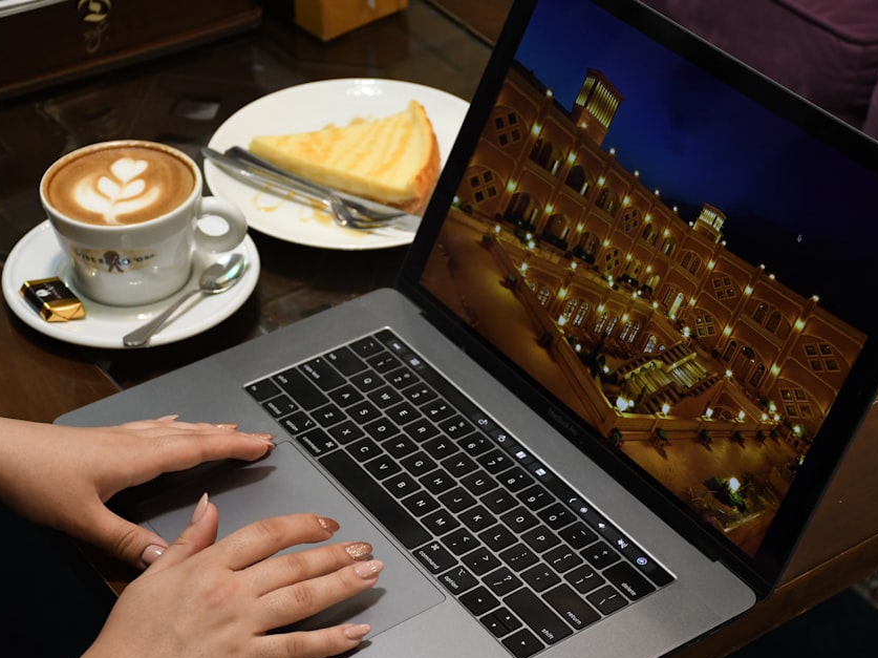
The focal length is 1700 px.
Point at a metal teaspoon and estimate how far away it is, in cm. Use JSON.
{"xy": [206, 285], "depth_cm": 106.7}
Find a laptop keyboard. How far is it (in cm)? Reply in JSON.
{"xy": [459, 493], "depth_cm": 94.1}
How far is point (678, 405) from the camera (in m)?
0.927
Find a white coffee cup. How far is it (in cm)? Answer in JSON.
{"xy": [135, 219], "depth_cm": 102.7}
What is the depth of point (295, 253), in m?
1.124
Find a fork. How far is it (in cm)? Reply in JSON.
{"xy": [317, 192], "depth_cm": 114.6}
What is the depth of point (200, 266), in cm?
108.6
